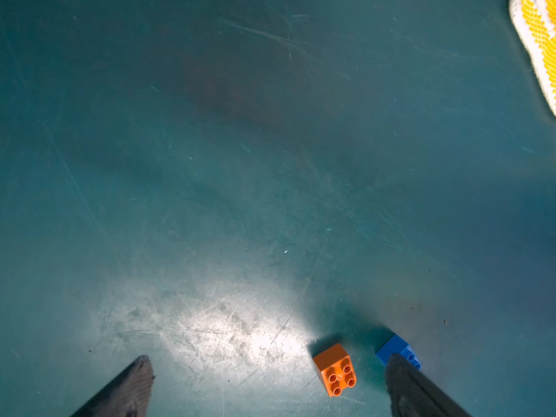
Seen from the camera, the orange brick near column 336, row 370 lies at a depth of 8.6 inches.
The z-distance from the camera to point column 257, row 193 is 7.6 inches.
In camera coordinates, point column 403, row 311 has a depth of 10.1 inches.
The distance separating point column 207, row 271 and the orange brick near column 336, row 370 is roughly 6.0 inches.
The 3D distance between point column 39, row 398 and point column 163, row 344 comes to 3.8 inches.
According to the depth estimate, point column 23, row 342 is 6.2 inches from the camera.
